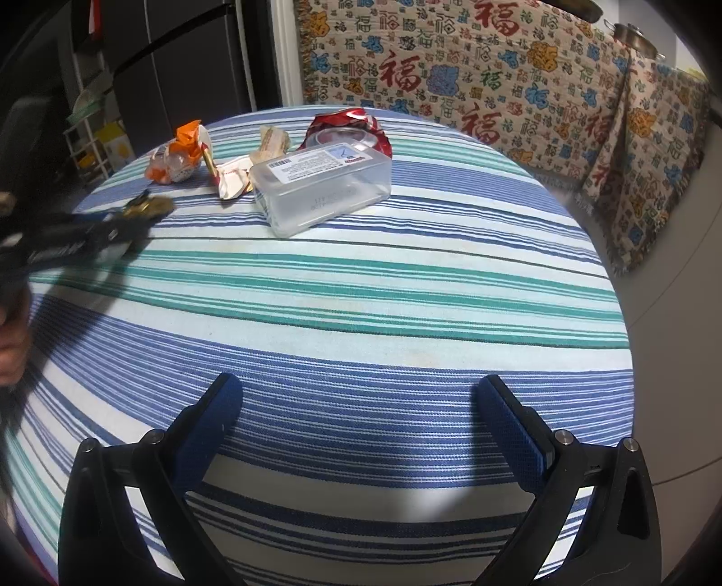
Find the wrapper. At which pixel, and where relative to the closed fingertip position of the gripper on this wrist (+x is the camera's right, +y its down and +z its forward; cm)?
(144, 209), offset (-17.5, -10.8, 3.9)

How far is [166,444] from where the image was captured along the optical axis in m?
0.057

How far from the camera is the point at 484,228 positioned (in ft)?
0.580

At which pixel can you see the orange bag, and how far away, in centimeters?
[180,153], 18.5 centimeters

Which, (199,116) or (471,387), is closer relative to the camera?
(471,387)

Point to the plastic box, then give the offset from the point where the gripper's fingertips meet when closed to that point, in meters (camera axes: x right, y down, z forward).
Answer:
[320, 189], offset (-0.025, -0.104, 0.034)

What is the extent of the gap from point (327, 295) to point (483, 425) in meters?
0.097

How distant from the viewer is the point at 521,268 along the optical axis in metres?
0.154

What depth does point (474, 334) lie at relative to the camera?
12.6cm

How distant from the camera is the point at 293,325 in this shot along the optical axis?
0.130 meters

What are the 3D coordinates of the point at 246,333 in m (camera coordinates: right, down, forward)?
(-0.055, 0.017, 0.127)

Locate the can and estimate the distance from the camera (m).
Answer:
[349,132], 0.224 m

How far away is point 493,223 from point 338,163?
118 millimetres

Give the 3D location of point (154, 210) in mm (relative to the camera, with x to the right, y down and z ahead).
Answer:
(-174, -74, 181)

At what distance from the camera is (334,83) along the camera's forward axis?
64.4cm

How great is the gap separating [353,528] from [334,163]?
0.196 metres

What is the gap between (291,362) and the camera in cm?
11.8

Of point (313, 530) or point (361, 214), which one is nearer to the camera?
point (313, 530)

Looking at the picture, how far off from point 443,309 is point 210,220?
17.7 centimetres

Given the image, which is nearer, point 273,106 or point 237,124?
point 237,124

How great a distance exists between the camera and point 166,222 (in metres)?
0.190
